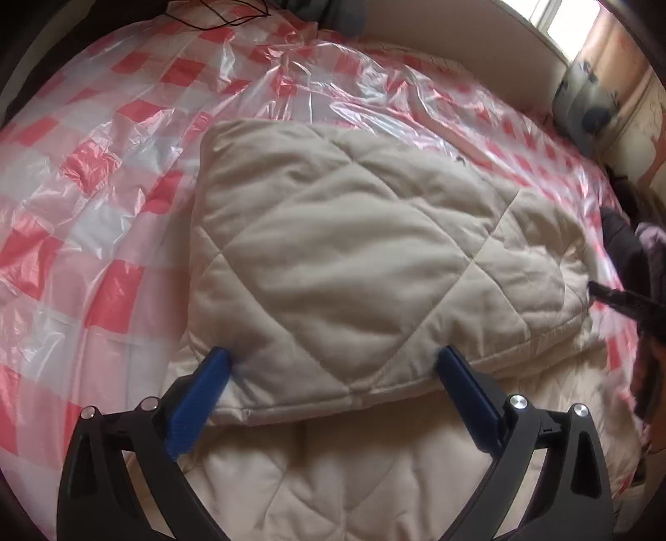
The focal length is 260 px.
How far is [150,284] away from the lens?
143mm

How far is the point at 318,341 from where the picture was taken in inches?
3.96

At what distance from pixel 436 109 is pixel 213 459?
0.574 meters

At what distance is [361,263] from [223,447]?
11.4 centimetres

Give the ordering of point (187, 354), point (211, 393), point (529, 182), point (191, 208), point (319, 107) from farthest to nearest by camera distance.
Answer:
point (529, 182) → point (319, 107) → point (191, 208) → point (187, 354) → point (211, 393)

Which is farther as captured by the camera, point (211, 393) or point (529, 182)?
point (529, 182)

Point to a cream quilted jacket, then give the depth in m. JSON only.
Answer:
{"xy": [341, 258], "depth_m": 0.110}

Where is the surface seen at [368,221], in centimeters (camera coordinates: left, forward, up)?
(-1.7, 11.8, 2.7)

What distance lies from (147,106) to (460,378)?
0.418 metres

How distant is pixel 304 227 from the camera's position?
0.113m

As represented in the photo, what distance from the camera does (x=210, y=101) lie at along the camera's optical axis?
0.849 feet

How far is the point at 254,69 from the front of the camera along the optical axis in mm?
293

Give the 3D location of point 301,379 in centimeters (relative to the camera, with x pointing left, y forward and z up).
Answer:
(1.2, 9.5, -3.9)

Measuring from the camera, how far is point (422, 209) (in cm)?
12.8

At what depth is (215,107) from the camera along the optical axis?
0.256 meters

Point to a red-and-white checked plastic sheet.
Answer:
[83, 175]

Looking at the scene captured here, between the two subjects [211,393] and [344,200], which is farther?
[344,200]

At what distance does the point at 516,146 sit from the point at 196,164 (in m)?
0.684

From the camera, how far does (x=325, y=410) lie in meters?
0.094
